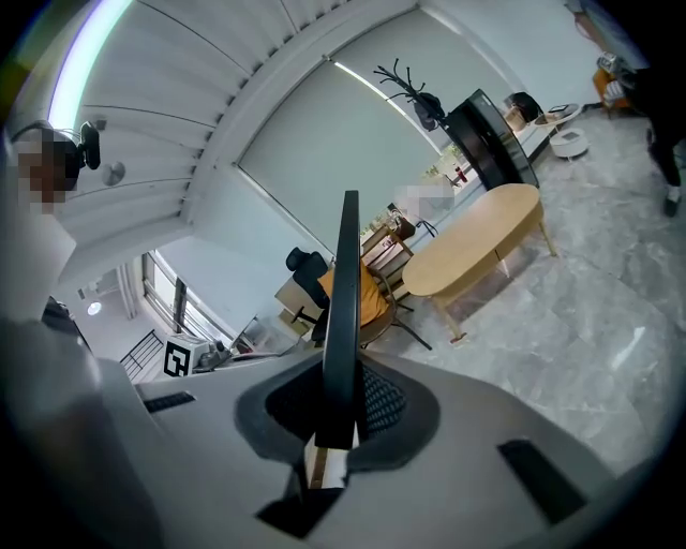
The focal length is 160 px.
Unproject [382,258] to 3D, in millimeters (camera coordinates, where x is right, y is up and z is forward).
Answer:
(405, 139, 1710)

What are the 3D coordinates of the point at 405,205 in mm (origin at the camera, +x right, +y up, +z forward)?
(693, 753, 1698)

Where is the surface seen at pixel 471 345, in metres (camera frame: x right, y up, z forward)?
(0.757, -0.442, 0.777)

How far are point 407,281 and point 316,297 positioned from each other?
111.4 centimetres

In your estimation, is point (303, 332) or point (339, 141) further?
point (303, 332)

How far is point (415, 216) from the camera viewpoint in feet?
5.27

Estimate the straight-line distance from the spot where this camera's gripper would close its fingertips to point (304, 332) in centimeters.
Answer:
239.1

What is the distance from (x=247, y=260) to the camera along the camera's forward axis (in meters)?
1.98

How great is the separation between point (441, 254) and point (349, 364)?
1018 mm

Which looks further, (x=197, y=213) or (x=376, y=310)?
(x=197, y=213)

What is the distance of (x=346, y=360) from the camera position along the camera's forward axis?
84 mm

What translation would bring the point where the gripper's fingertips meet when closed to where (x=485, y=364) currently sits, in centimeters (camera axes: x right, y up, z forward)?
(75.8, -43.9, 52.9)

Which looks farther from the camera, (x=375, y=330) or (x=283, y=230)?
(x=283, y=230)

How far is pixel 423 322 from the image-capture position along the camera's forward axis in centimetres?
121.0

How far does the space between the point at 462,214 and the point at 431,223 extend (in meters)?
0.59

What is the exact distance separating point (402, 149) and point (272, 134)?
1507 millimetres

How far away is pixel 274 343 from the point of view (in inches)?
89.39

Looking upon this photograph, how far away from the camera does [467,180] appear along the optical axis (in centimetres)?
135.8

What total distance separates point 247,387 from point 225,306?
10.243 ft

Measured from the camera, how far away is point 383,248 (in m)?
1.73

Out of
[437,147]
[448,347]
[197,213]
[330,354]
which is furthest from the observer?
[197,213]

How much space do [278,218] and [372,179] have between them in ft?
3.72

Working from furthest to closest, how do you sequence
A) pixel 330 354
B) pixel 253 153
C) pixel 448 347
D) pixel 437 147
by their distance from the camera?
pixel 253 153, pixel 437 147, pixel 448 347, pixel 330 354

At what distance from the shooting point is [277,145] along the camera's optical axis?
1553 mm

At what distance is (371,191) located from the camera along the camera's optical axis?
1687 millimetres

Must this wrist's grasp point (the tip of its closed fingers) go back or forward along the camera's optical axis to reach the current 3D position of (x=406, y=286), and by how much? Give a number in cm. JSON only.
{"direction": "forward", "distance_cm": 85.8}

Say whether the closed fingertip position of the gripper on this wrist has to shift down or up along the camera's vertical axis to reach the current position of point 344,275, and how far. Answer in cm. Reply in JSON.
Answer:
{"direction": "up", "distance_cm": 5.1}
